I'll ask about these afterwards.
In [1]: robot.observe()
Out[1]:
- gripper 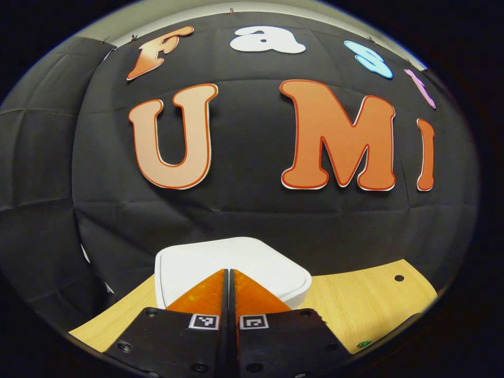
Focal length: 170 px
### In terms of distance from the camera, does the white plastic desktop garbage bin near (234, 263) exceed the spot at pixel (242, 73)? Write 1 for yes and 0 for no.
0

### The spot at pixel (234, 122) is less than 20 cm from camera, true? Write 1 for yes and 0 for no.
0

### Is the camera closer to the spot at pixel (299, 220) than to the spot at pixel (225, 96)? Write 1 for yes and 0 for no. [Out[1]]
0

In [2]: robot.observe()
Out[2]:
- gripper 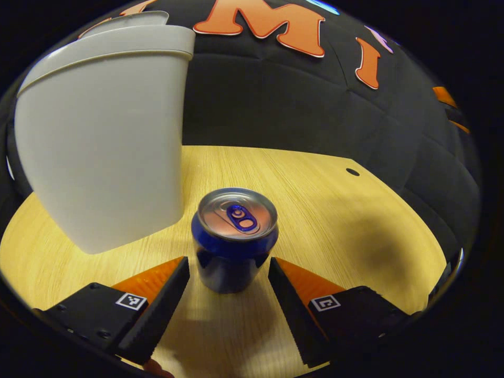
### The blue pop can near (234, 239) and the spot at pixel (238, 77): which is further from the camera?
The spot at pixel (238, 77)

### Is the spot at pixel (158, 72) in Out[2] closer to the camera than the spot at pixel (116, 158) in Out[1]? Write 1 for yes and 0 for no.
1

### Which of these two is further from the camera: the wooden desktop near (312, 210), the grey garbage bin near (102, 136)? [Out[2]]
The wooden desktop

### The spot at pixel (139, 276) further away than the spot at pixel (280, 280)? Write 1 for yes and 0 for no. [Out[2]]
0

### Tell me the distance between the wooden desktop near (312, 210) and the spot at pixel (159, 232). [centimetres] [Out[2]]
27.9 cm

